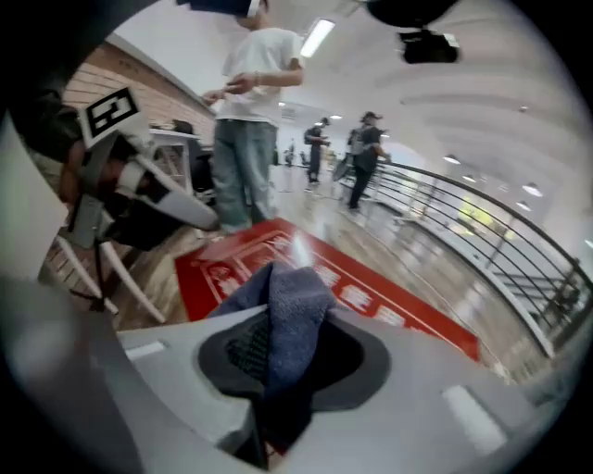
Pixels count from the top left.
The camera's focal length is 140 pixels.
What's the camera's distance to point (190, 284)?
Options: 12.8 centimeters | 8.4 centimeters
12.8 centimeters
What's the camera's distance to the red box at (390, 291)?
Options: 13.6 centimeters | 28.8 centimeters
13.6 centimeters
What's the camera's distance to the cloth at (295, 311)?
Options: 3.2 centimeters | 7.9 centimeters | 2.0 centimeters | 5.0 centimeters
7.9 centimeters
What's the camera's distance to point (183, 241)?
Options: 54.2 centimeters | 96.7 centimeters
96.7 centimeters
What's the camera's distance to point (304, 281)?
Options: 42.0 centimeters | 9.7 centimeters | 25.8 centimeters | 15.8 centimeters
9.7 centimeters
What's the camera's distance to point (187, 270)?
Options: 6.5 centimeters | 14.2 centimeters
14.2 centimeters
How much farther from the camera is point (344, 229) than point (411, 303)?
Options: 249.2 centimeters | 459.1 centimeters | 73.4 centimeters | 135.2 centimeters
135.2 centimeters
